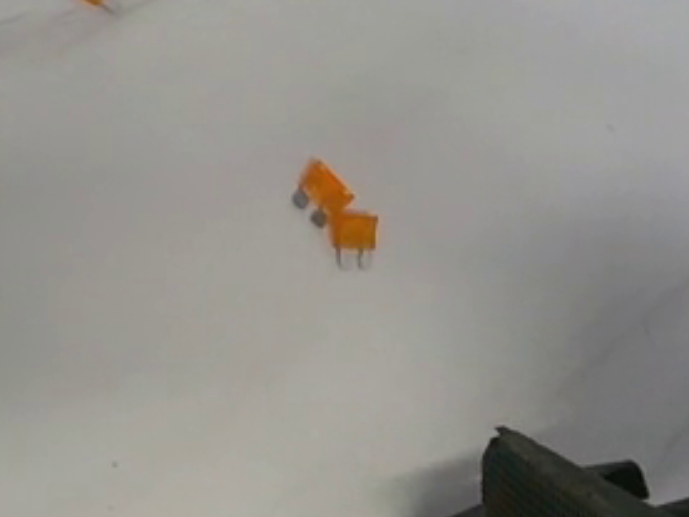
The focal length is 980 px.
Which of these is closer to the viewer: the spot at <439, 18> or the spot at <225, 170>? That's the spot at <225, 170>.
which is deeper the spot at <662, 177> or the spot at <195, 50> The spot at <662, 177> is further.
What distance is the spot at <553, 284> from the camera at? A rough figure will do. It's roughly 41 cm from the lens.
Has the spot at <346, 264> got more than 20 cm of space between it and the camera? Yes
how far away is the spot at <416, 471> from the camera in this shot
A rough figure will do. Approximately 34 cm.
